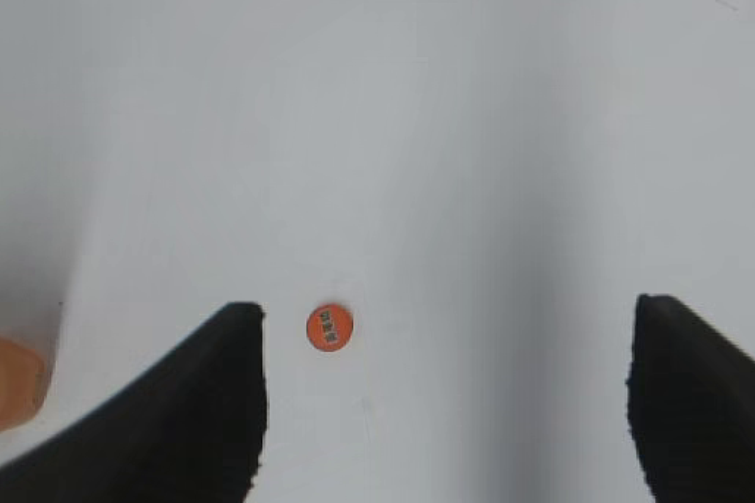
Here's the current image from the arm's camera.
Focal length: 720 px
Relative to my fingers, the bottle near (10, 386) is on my left.
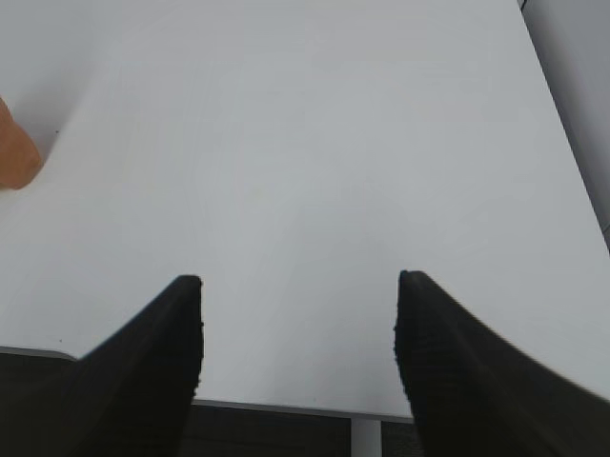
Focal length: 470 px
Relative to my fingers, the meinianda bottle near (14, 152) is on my left.
